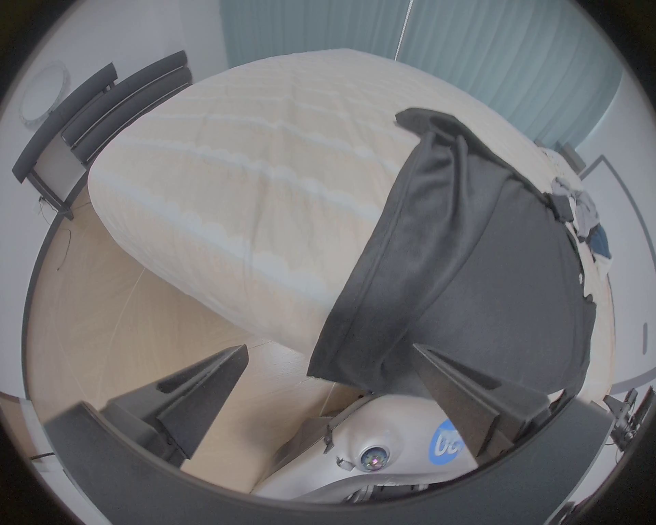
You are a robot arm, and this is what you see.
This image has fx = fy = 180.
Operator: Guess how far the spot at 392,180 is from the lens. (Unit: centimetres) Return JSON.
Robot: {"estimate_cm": 15.8}
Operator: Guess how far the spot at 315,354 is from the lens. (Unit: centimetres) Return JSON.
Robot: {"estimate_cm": 12.0}
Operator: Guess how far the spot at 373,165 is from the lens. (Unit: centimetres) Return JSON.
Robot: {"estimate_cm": 16.4}
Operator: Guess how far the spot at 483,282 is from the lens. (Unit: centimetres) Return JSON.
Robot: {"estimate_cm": 12.1}
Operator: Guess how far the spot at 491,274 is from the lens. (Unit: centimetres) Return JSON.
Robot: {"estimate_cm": 12.4}
